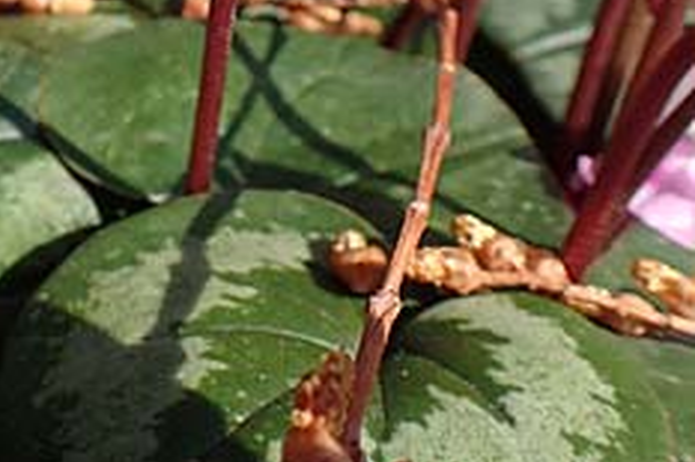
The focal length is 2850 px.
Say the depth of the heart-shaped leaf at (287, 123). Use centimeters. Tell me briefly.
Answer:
16.0 cm.
